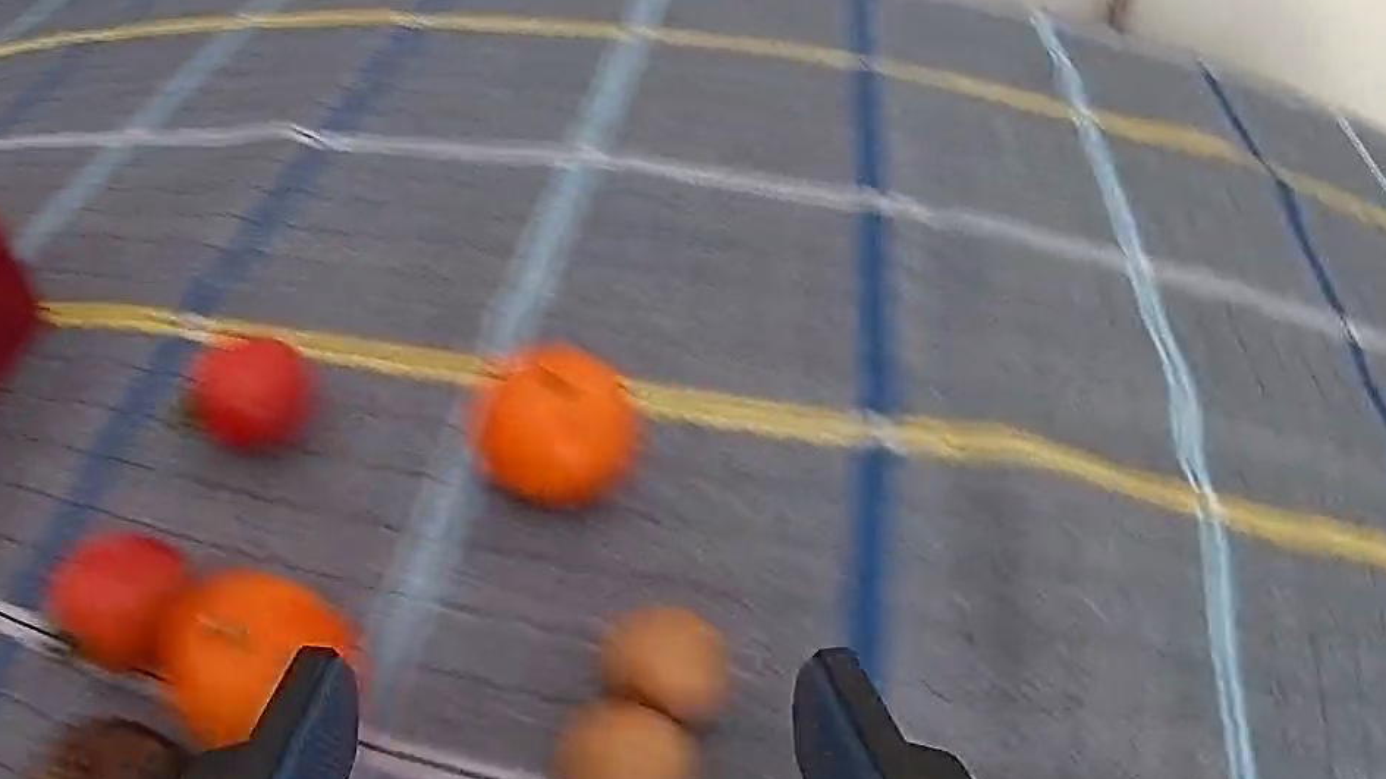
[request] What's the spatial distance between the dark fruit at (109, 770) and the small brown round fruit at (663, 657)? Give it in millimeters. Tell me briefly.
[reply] 114 millimetres
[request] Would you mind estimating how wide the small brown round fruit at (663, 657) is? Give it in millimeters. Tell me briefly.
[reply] Looks like 26 millimetres.
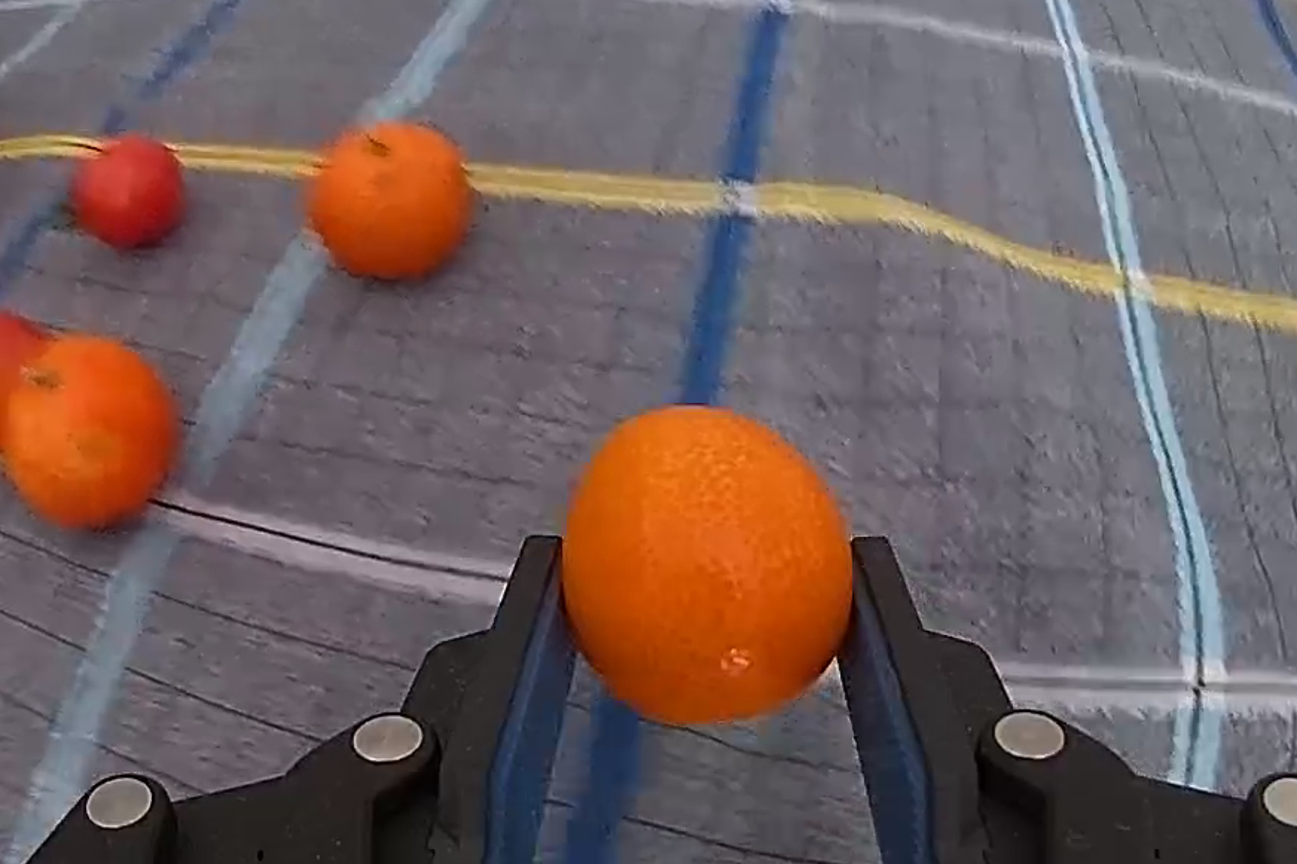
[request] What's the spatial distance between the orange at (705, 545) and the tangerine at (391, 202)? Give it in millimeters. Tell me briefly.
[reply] 131 millimetres
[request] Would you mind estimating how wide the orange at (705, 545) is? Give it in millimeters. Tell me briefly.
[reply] Looks like 34 millimetres.
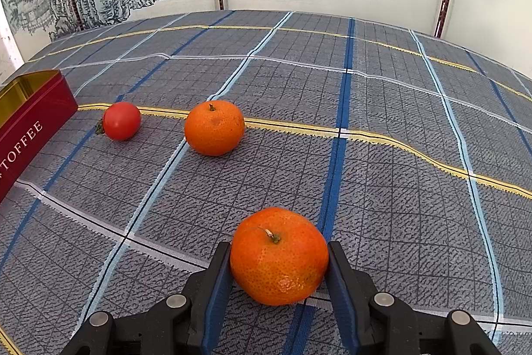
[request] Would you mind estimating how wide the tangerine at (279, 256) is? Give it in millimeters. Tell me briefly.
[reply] Looks like 39 millimetres.
